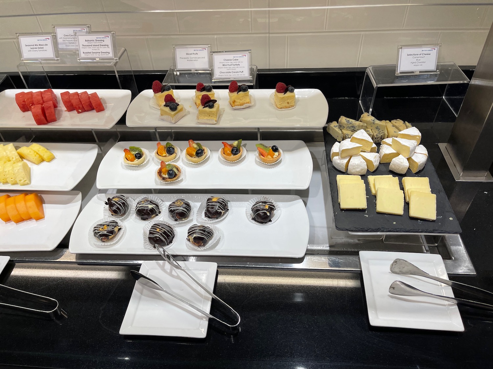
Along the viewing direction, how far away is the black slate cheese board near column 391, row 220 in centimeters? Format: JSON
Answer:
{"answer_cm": 97.0}
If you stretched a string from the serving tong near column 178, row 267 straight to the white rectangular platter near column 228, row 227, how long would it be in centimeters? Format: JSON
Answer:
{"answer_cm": 14.3}
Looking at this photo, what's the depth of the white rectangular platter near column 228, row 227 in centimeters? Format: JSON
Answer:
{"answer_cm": 101.3}
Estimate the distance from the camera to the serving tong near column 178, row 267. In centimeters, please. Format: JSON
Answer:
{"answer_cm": 94.6}
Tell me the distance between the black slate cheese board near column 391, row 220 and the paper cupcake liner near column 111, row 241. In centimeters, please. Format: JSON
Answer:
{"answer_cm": 59.9}
